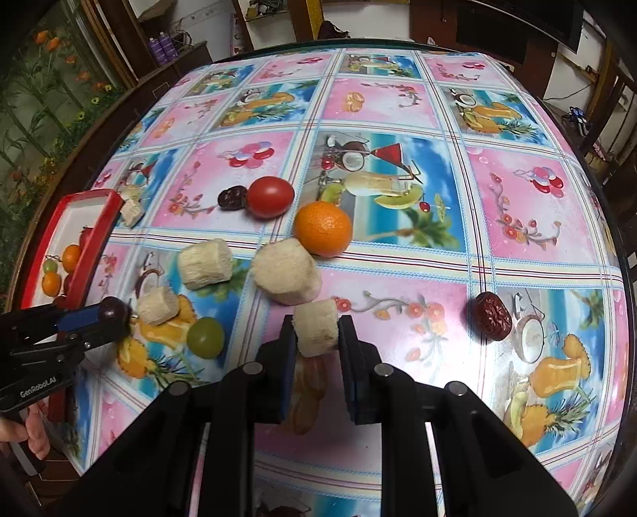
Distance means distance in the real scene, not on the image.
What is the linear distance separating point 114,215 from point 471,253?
35.2cm

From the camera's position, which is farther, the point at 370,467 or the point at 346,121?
the point at 346,121

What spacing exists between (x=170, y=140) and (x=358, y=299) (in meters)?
0.33

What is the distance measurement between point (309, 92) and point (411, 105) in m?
0.13

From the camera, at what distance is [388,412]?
5.7cm

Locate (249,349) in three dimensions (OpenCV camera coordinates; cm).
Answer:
(-4.1, 5.3, 13.9)

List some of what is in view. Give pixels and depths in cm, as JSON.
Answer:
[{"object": "dark fruit", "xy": [116, 310], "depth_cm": 14.3}, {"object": "pale cut chunk", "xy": [316, 324], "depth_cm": 10.7}, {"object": "green grape", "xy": [205, 337], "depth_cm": 12.6}, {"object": "tomato", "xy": [270, 196], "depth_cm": 15.5}, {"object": "dark date", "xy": [233, 197], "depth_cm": 17.6}, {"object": "red date", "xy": [493, 321], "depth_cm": 10.6}]

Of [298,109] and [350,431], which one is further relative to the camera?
[298,109]

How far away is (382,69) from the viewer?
0.903 ft

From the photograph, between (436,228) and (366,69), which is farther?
(366,69)

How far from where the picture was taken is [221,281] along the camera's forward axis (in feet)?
0.53

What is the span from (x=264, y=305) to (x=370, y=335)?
6.7 cm

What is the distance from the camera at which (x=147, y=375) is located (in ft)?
0.45

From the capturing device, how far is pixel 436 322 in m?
0.13

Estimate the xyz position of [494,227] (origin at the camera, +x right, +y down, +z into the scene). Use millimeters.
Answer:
(133, -26, 145)

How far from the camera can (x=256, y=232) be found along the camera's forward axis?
0.17 metres

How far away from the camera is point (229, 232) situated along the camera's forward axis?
178 mm

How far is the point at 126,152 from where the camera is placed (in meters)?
0.28
